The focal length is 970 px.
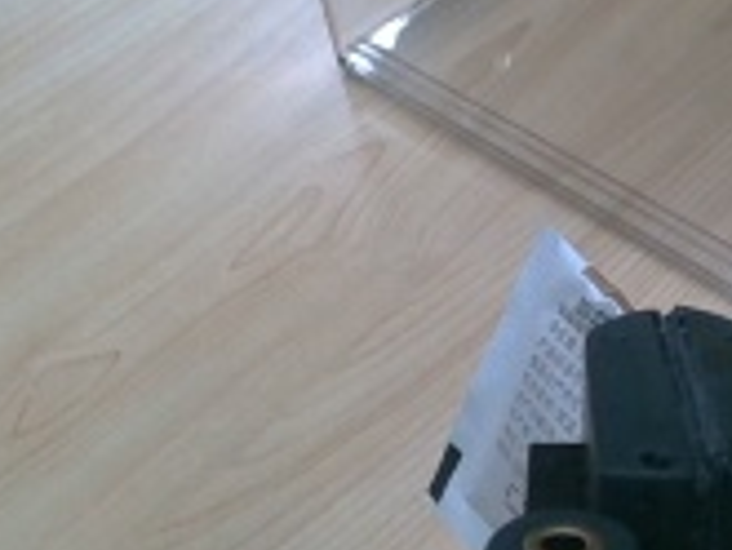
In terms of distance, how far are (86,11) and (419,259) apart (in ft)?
0.555

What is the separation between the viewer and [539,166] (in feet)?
0.920

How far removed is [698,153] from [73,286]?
0.175m

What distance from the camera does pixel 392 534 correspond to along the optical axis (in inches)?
8.81

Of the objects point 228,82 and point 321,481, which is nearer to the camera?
point 321,481

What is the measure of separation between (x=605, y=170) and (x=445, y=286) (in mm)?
55

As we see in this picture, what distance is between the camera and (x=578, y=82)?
240 millimetres

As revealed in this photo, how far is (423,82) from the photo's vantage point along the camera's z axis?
29.4 cm

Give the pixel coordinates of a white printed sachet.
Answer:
(530, 388)

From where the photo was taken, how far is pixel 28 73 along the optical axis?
352 mm

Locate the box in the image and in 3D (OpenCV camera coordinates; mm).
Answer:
(605, 51), at (56, -53, 223)

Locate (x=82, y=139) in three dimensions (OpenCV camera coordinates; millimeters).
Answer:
(-85, -41, 327)

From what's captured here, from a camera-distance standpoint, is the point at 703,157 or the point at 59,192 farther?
the point at 59,192

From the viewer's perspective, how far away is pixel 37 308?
0.939 feet

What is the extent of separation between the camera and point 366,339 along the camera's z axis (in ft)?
0.853

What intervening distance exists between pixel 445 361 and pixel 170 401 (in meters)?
0.070

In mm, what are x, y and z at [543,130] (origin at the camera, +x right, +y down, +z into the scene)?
(49, -40, 266)

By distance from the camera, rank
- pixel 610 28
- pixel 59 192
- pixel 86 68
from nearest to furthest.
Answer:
pixel 610 28
pixel 59 192
pixel 86 68

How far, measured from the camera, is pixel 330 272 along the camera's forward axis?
27.6 centimetres
